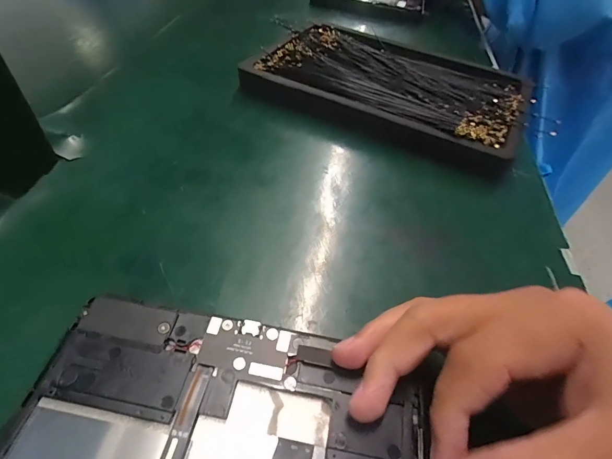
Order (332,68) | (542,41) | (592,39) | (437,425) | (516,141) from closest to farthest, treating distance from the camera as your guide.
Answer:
(437,425), (516,141), (332,68), (592,39), (542,41)

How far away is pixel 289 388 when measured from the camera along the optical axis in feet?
0.463

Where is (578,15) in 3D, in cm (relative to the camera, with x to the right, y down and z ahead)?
(30.1, -23.6, 39.0)

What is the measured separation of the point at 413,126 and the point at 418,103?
0.127 ft

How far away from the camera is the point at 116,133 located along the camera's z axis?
0.275 meters

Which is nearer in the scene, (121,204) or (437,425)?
(437,425)

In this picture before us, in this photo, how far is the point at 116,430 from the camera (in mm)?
129

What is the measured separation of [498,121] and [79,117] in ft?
1.116

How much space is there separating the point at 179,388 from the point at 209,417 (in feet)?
0.053

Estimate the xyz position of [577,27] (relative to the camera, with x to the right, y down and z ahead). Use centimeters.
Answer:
(30.8, -22.9, 40.1)

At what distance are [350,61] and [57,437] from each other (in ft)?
1.168

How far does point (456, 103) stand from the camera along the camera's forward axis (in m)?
0.305

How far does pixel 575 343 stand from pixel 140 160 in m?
0.268

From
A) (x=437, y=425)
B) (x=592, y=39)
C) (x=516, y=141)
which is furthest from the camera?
(x=592, y=39)

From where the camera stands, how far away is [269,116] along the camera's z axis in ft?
1.006

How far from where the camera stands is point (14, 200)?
0.223 meters

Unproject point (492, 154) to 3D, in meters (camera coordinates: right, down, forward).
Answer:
(0.136, -0.055, 0.258)

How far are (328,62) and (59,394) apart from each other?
0.338 meters

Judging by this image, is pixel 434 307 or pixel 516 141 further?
pixel 516 141

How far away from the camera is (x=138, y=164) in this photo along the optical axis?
10.11 inches

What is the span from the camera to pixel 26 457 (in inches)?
4.80

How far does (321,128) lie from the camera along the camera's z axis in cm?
30.0
